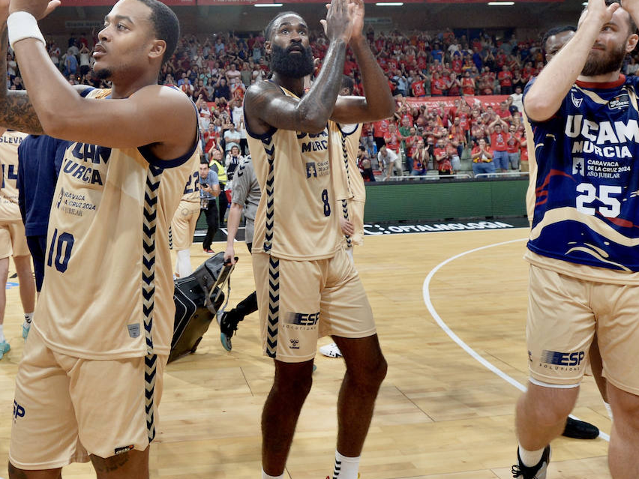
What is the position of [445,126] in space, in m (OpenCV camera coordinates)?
(3.66, -3.31, 19.37)

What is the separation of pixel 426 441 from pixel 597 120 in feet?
7.03

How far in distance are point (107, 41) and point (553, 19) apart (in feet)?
90.4

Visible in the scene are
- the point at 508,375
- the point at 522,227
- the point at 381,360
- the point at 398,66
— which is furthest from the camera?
the point at 398,66

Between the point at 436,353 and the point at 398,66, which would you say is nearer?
the point at 436,353

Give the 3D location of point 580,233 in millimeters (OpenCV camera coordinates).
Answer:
(967, -24, 2486)

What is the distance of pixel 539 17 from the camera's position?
1051 inches

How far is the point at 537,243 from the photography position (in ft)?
8.62

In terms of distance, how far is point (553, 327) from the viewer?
8.30 feet

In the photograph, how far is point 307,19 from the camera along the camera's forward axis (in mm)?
26130

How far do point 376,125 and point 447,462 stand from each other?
1644 centimetres

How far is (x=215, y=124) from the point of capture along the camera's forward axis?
18.5 metres

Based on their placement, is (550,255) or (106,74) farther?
(550,255)

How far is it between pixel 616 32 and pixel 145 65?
174 centimetres

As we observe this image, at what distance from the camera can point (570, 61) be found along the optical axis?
230cm

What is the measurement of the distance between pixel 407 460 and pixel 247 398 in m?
1.45

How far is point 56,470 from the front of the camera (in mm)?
2013

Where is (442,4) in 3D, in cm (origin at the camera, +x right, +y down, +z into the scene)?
(485, -924, 2590)

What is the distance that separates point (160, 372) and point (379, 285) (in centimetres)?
668

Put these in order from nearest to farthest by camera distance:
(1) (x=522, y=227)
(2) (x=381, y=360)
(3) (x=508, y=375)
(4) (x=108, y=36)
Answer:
(4) (x=108, y=36), (2) (x=381, y=360), (3) (x=508, y=375), (1) (x=522, y=227)

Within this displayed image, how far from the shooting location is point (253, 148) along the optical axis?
3.01m

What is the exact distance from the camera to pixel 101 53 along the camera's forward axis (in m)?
1.98

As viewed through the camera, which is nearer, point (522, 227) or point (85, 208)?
point (85, 208)
